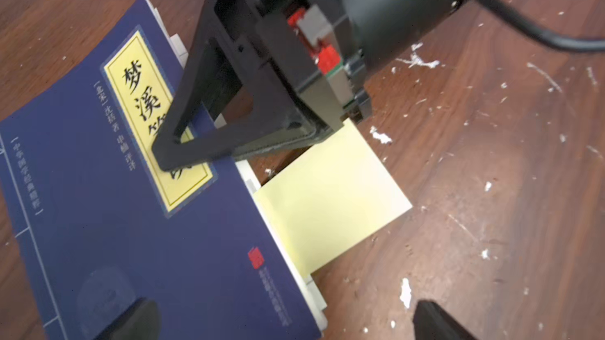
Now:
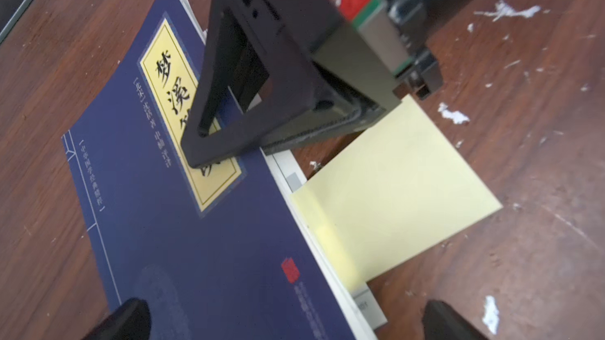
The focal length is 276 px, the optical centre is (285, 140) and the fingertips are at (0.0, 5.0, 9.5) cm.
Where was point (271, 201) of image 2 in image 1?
[240, 201]
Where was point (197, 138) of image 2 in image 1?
[171, 144]
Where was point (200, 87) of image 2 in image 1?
[177, 99]
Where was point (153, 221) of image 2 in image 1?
[105, 222]
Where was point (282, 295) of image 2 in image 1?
[246, 279]
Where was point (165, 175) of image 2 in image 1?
[127, 177]
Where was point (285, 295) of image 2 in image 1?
[249, 280]
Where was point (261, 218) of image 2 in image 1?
[227, 214]
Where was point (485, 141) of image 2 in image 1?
[403, 158]
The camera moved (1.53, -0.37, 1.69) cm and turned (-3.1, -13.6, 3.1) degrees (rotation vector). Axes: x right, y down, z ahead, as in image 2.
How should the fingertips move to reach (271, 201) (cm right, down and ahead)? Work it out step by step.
Same point in image 1: (240, 201)
Lens distortion: small
Corrected for the turn = (240, 201) rotated by (3.1, 13.6, -3.1) degrees = (309, 186)
Disparity in x = 309 - 271 = 38 px
Pixels from centre = 309 - 285 = 24 px
Depth = (focal length * move right - pixels from centre * move ahead) / disparity = (276 * 1.53 - 24 * 1.69) / 38 = (422.28 - 40.56) / 38 = 381.72 / 38 = 10.0 cm
Right of the camera = (x - centre x) * depth / focal length = (271 - 285) * 10.0 / 276 = -0.5 cm
Down from the camera = (y - centre y) * depth / focal length = (201 - 140) * 10.0 / 276 = 2.2 cm
From the fingertips = (right, down, depth) - fingertips = (-0.5, 2.2, 10.0) - (0.0, 5.0, 9.5) = (-0.5, -2.8, 0.5) cm
Between the fingers? no
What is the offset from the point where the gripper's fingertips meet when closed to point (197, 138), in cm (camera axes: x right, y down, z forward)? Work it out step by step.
Same point in image 1: (171, 144)
Lens distortion: small
Corrected for the turn = (171, 144) rotated by (3.1, 13.6, -3.1) degrees = (242, 133)
Disparity in x = 242 - 197 = 45 px
Pixels from centre = 242 - 285 = -43 px
Depth = (focal length * move right - pixels from centre * move ahead) / disparity = (276 * 1.53 - (-43) * 1.69) / 45 = (422.28 - (-72.67)) / 45 = 494.95 / 45 = 11.0 cm
Right of the camera = (x - centre x) * depth / focal length = (197 - 285) * 11.0 / 276 = -3.5 cm
Down from the camera = (y - centre y) * depth / focal length = (138 - 140) * 11.0 / 276 = -0.1 cm
From the fingertips = (right, down, depth) - fingertips = (-3.5, -0.1, 11.0) - (0.0, 5.0, 9.5) = (-3.5, -5.1, 1.5) cm
Between the fingers? no
